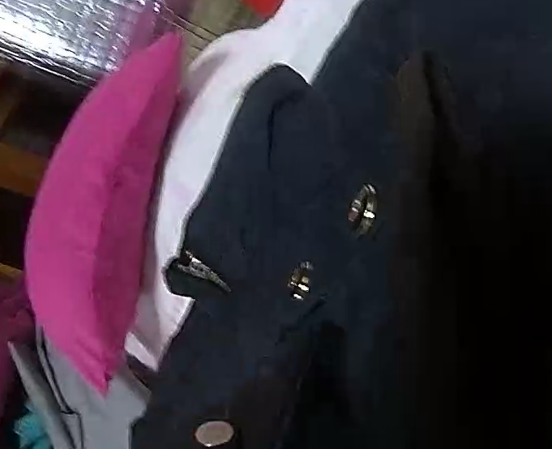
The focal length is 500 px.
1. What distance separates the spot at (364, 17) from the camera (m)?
It's about 0.201 m away.
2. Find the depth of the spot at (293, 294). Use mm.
Around 236 mm.
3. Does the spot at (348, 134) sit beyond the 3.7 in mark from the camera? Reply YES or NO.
YES
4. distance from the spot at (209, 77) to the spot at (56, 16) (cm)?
Around 52.4 cm.
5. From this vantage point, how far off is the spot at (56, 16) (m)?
Estimated at 0.847 m.
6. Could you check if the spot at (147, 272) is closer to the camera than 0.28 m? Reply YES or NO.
NO
